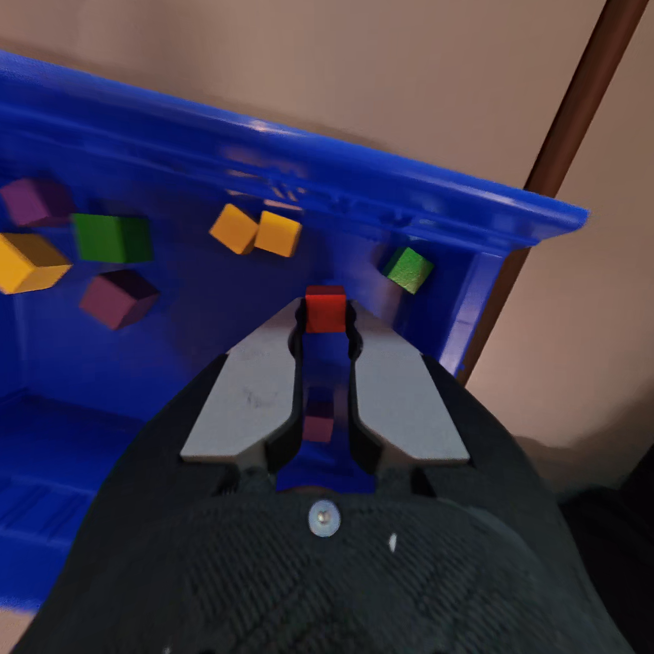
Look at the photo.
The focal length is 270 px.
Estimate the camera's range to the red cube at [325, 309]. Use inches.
approximately 5.3 in
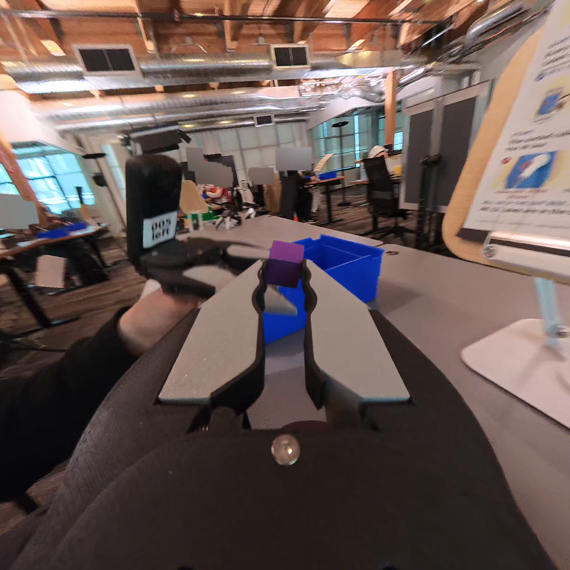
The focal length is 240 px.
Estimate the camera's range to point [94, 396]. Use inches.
approximately 10.2 in
